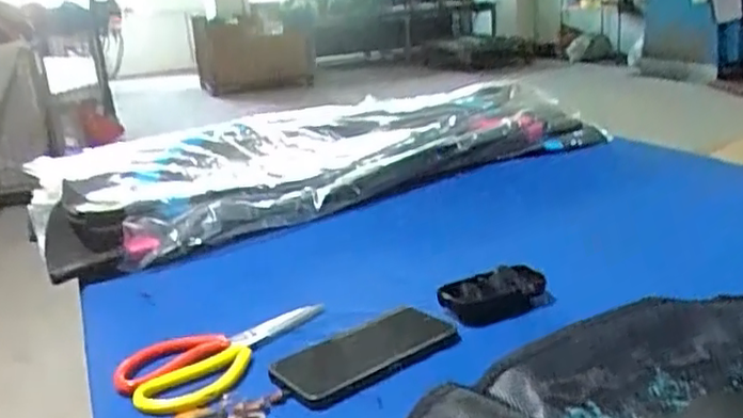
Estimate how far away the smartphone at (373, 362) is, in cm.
61.2
